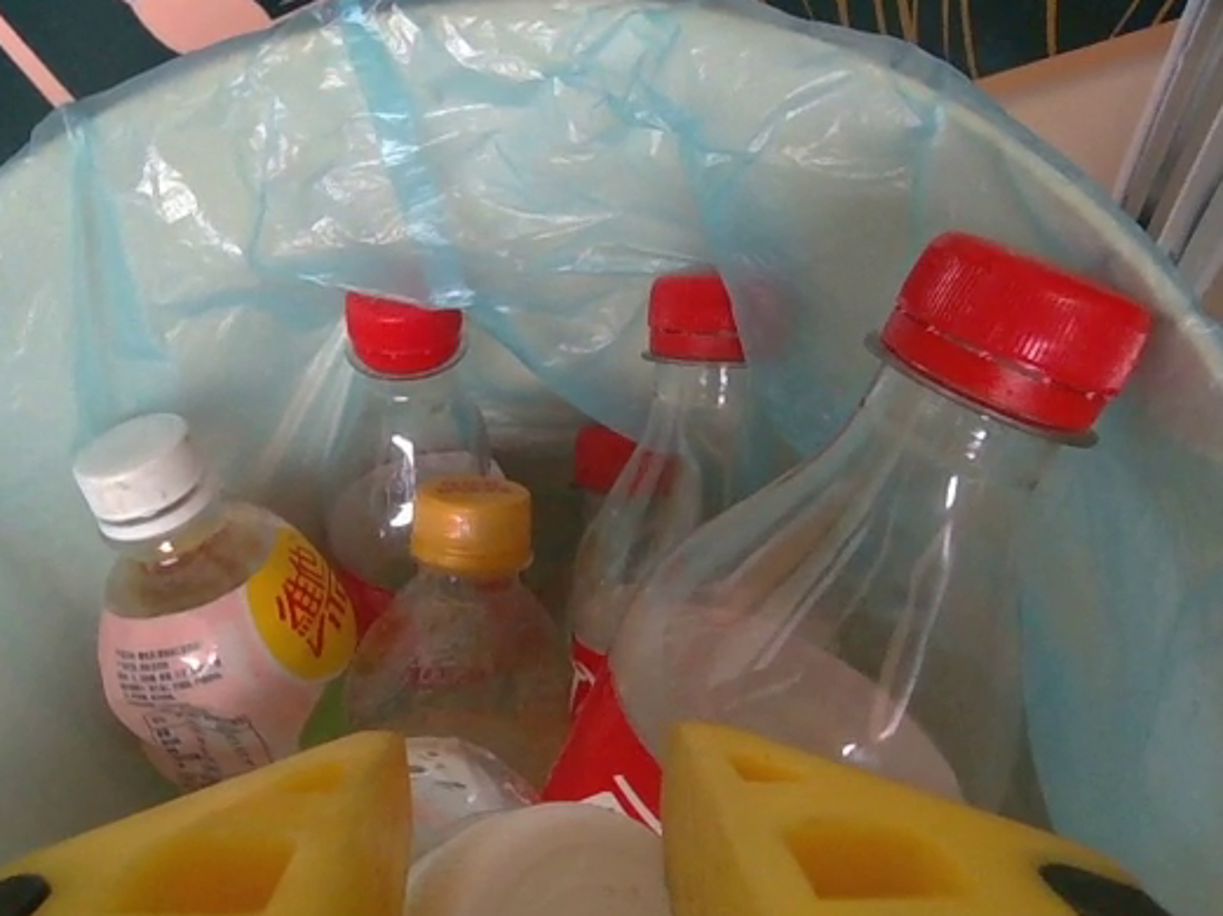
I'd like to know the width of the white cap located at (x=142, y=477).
2.8 centimetres
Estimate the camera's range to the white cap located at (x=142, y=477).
22.2 centimetres
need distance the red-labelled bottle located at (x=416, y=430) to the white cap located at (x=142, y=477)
7.1 centimetres
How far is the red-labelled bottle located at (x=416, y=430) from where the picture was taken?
25.4 centimetres
